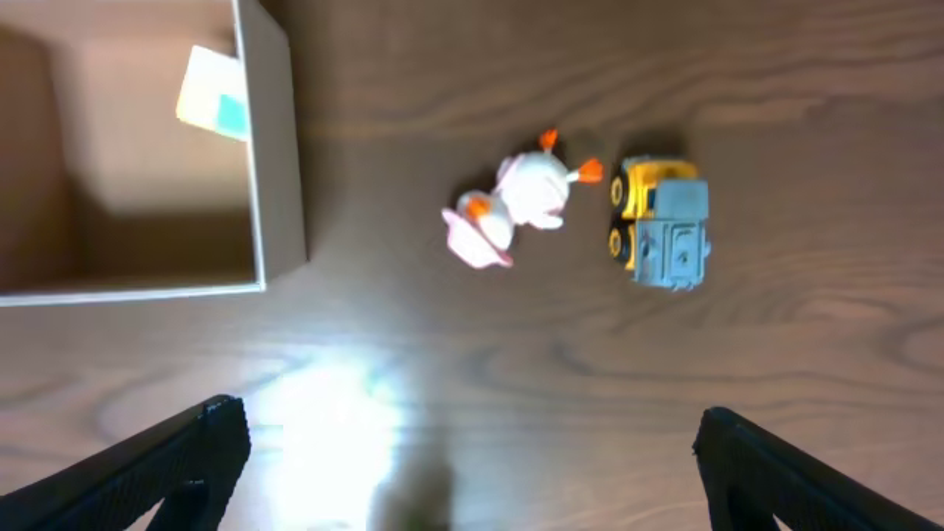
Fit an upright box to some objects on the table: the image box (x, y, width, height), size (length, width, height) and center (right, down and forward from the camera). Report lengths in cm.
1. yellow blue toy truck: [609, 156, 102, 135]; [9.4, 5.7, 7.0]; [14.2, -3.4, 37.7] cm
2. white plush duck toy: [442, 130, 161, 138]; [12.4, 6.0, 5.5]; [3.6, -5.0, 37.5] cm

